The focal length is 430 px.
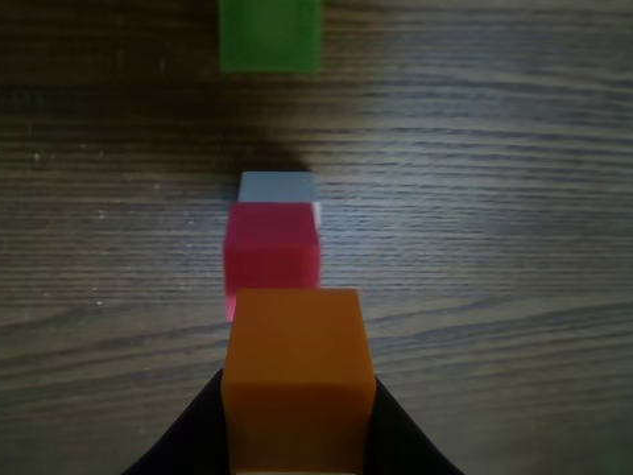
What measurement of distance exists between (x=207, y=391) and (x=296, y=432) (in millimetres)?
21

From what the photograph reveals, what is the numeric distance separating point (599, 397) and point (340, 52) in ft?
0.728

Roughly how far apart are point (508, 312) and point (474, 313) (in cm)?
1.6

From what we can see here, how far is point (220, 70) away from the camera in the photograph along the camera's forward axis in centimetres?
13.6

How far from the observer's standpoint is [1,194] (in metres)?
0.148

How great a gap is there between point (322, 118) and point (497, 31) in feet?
0.202

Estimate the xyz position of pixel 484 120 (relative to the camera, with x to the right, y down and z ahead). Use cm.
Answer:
(5.9, -4.1, 15.3)

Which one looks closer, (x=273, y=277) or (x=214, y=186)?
(x=273, y=277)

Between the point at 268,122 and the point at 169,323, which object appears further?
the point at 169,323

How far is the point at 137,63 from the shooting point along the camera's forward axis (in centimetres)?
13.2

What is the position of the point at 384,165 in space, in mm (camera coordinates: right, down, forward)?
(24, -26, 157)

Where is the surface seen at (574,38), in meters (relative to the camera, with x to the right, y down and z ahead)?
(0.083, -0.064, 0.143)

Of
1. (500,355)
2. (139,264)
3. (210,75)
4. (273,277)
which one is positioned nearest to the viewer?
(273,277)

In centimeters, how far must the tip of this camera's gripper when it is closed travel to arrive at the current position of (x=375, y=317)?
10.0

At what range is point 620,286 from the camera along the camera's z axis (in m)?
0.196

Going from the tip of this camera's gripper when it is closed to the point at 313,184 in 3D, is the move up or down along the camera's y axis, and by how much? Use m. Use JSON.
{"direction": "up", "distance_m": 0.054}

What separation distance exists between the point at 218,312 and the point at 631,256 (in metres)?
0.177

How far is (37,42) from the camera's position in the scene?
126 mm

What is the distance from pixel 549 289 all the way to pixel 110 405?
0.213 m

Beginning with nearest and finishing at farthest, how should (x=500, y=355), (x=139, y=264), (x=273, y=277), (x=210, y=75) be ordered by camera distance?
(x=273, y=277) → (x=210, y=75) → (x=139, y=264) → (x=500, y=355)

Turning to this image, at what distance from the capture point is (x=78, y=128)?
140mm

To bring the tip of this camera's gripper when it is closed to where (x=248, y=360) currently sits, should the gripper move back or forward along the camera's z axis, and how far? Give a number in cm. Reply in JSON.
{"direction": "back", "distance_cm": 2.3}

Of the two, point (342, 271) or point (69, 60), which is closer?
point (69, 60)

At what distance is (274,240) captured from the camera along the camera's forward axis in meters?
0.111

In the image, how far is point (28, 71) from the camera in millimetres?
130

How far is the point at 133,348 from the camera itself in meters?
0.188

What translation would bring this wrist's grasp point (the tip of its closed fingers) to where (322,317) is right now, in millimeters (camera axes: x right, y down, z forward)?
(7, -21, -13)
